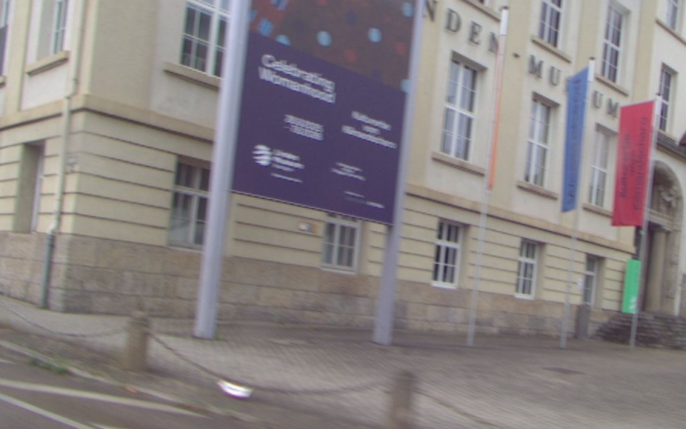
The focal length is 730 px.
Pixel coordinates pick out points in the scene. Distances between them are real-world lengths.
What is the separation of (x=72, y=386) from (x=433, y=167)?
14.7 m

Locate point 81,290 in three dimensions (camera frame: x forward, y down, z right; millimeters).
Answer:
(14834, 1463, -5038)

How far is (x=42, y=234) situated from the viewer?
16.1 m

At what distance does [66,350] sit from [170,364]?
133 centimetres

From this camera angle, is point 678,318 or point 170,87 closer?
point 170,87

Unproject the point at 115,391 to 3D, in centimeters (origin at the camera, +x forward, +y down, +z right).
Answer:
(829, 190, -250)

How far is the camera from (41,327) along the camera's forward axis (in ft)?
35.7

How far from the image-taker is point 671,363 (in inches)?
726

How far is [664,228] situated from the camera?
3265cm

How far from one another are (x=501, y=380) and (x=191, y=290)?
7.49 m

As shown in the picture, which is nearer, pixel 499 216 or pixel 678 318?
pixel 499 216

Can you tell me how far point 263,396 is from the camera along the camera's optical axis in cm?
857

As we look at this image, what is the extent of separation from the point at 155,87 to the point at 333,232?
19.3 feet

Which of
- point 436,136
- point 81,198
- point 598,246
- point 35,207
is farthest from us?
point 598,246

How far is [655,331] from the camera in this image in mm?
25573

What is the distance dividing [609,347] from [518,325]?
3214 millimetres

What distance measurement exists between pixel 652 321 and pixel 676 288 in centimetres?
698

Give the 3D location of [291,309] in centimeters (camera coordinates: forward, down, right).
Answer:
(1796, 223, -123)

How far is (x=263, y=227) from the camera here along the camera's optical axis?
1759 centimetres

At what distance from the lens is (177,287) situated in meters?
16.1

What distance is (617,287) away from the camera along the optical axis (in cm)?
2809

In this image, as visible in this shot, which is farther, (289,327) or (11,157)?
(11,157)

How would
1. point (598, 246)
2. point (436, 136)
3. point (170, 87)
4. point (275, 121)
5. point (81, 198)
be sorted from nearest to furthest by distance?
point (275, 121) → point (81, 198) → point (170, 87) → point (436, 136) → point (598, 246)
